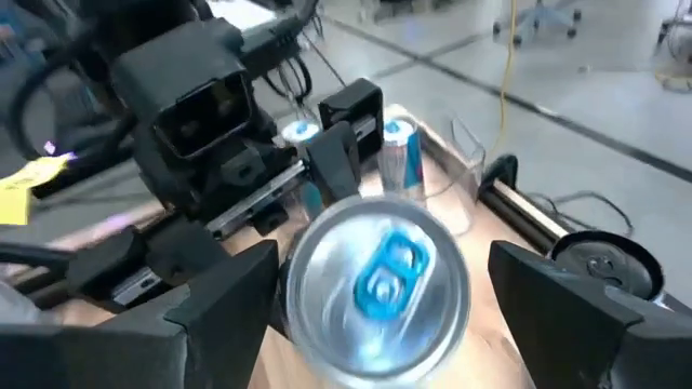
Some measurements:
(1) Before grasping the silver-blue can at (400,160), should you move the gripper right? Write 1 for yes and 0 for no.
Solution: 1
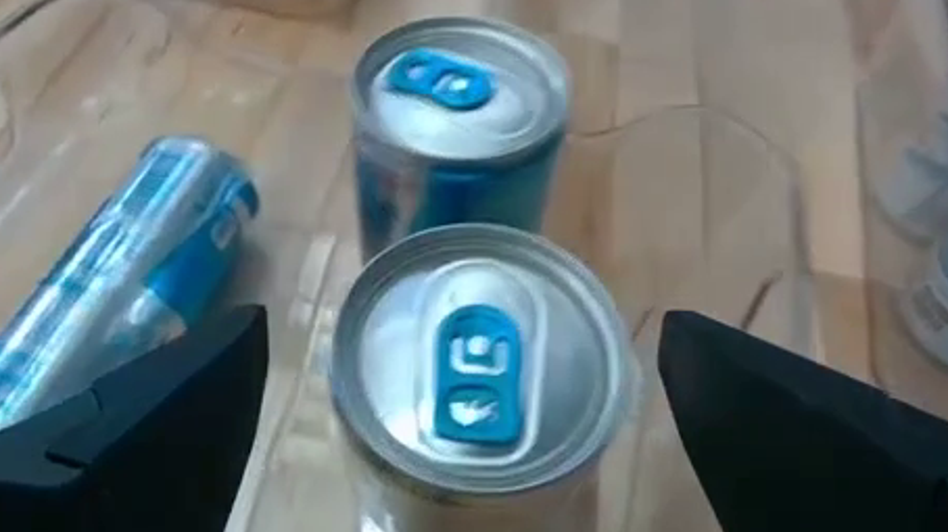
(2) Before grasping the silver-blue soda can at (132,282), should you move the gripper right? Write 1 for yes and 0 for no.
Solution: 0
